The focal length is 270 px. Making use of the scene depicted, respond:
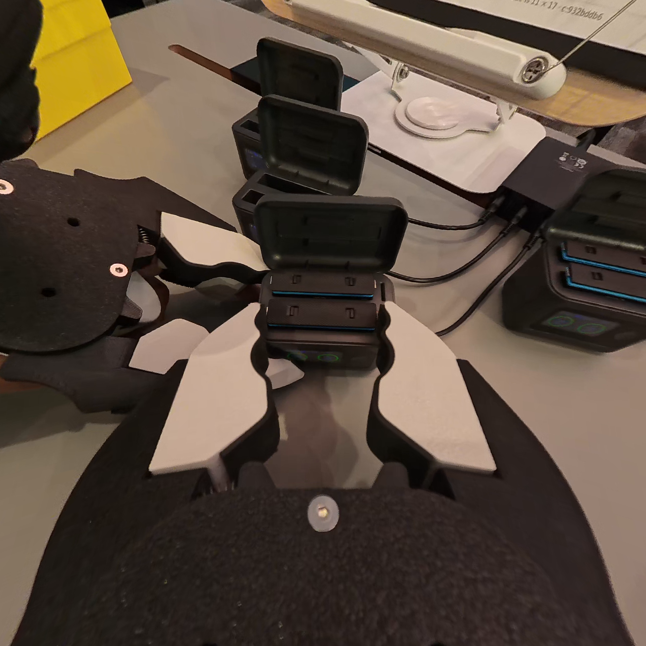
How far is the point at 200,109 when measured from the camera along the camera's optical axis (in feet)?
1.068

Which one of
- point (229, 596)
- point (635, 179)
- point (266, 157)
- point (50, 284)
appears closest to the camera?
point (229, 596)

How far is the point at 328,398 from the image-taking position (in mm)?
175

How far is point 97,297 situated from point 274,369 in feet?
0.272

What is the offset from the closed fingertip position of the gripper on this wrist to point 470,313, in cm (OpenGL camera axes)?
(10.8, -0.1, -5.5)

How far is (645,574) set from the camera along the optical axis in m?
0.137

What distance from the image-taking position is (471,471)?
6.0cm

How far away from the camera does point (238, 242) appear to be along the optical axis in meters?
0.154

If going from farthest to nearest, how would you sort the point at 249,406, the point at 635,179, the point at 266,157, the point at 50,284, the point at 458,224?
the point at 458,224 → the point at 266,157 → the point at 635,179 → the point at 50,284 → the point at 249,406

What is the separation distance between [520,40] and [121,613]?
0.280 meters

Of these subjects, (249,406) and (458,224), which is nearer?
(249,406)

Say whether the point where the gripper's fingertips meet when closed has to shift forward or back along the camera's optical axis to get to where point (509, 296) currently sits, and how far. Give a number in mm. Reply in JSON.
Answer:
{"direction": "forward", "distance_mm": 54}

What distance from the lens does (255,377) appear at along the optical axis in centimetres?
8.3

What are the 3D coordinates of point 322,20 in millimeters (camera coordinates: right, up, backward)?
(0, 233, -208)

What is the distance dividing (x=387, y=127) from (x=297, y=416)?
1.067 ft

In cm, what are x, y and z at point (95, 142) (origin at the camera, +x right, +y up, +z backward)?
(-24.6, 19.4, -29.2)

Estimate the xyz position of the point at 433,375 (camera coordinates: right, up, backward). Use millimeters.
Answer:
(34, -16, -85)

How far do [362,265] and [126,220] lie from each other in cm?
11.9

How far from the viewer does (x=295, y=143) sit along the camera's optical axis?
0.634 ft

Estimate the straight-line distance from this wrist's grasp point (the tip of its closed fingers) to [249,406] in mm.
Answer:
79

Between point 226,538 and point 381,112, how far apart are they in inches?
15.96

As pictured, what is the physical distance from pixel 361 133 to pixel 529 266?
14.1cm

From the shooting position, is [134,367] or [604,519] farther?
[604,519]

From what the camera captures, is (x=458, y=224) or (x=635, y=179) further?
(x=458, y=224)

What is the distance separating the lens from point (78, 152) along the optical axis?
285 mm

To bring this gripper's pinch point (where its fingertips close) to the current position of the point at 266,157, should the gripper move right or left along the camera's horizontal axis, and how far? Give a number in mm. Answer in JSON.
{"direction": "left", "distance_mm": 42}

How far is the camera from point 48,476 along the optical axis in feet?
0.500
